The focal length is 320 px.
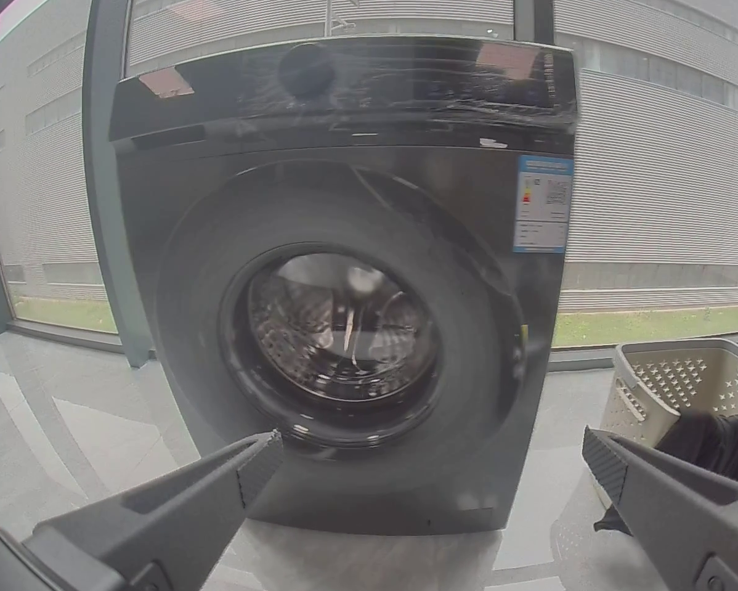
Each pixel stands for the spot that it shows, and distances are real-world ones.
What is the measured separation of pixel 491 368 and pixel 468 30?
95.6 centimetres

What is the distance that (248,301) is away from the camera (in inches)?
16.66

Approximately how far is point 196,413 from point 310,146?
0.406 metres

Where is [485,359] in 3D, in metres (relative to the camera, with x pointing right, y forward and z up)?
(0.147, 0.391, -0.085)

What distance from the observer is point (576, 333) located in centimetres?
104.7

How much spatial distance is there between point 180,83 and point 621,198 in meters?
1.200

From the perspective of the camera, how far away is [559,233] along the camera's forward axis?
0.316 meters

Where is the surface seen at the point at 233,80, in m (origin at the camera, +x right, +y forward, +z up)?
(-0.158, 0.301, 0.231)

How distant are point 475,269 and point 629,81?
1.025m

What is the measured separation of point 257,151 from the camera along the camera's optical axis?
327mm

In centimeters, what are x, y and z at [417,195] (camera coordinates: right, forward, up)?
(5.0, 32.3, 10.6)

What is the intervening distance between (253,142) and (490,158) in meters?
0.255

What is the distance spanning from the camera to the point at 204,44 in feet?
2.796

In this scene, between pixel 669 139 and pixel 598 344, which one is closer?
pixel 669 139

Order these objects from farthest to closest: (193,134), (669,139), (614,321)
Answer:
(614,321)
(669,139)
(193,134)

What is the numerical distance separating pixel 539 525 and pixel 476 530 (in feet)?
0.476

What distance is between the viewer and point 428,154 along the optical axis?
30.4 centimetres

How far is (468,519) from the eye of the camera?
0.527 meters

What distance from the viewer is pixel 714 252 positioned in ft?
2.718

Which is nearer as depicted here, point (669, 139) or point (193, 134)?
point (193, 134)

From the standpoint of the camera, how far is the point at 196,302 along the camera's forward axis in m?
0.387

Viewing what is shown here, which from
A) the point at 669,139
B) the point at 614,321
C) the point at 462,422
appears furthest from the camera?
the point at 614,321

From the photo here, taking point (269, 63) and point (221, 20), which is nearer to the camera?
point (269, 63)
